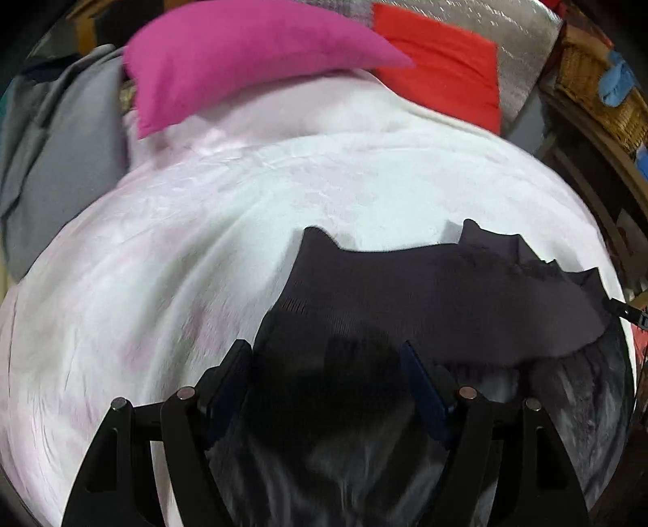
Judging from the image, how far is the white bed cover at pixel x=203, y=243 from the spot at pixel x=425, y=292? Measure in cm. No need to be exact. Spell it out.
nineteen centimetres
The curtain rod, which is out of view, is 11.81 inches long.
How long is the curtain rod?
The curtain rod is 11.81 inches long.
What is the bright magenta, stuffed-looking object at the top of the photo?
Pillow
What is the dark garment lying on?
It is lying on a rumpled, whitish fabric cover.
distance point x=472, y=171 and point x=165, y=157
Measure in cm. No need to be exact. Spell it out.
forty-eight centimetres
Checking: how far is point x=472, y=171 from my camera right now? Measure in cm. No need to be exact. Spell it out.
thirty-two centimetres
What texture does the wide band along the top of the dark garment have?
It has a fine ribbed knit texture.
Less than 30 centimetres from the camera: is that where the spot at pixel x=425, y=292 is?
yes
